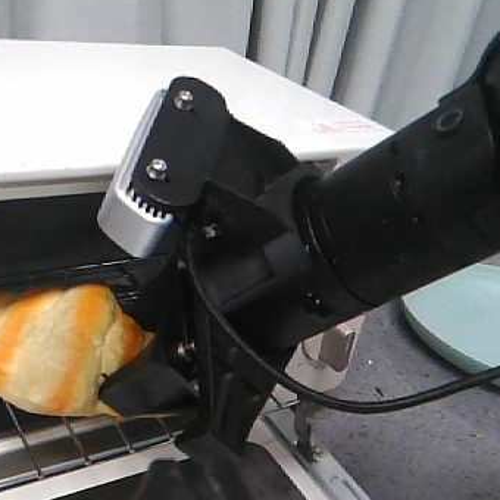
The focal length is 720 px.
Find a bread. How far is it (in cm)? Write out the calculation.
Location: (41, 346)
Edge pixels: (20, 293), (25, 409)
Apparent size = √((25 − 20)² + (409 − 293)²) = 116 px
Real size ≈ 5.8 cm
Distance from the camera = focal length × real size / apparent size = 720 × 5.8 / 116 = 36.0 cm
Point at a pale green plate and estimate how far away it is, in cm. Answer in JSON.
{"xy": [486, 316], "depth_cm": 65.7}
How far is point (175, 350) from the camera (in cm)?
31.6
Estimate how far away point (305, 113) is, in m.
0.416
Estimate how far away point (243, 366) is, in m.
0.281
